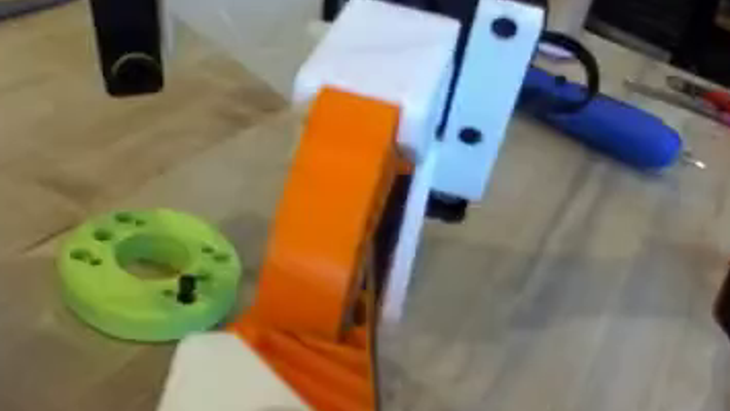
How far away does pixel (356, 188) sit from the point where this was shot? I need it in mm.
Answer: 140 mm
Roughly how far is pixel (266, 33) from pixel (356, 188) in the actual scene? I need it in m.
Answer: 0.146 m
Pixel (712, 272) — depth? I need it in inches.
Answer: 21.3 in
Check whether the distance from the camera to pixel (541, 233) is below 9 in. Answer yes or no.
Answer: No
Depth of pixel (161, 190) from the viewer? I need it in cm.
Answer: 46.4 cm
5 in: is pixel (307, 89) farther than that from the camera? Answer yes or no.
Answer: Yes
